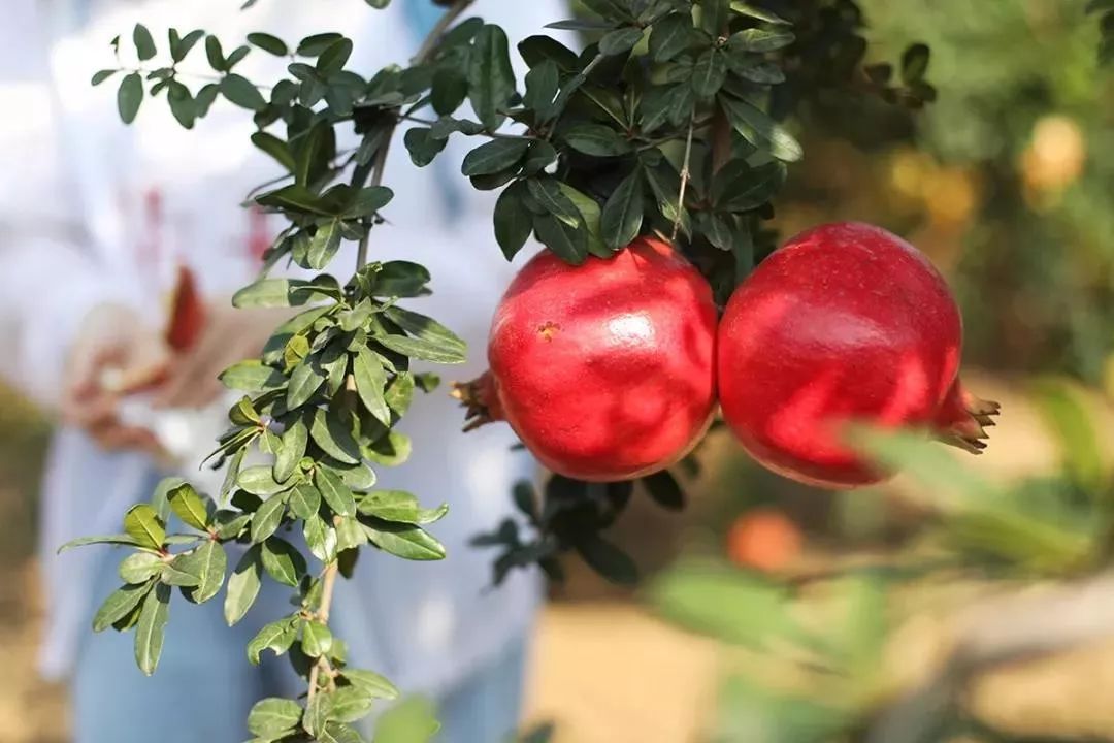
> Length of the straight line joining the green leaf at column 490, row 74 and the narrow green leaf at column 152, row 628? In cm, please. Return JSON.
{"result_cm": 24.6}
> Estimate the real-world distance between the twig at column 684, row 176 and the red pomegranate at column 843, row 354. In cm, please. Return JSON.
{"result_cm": 8.7}
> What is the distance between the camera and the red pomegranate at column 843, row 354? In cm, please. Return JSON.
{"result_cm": 70.5}
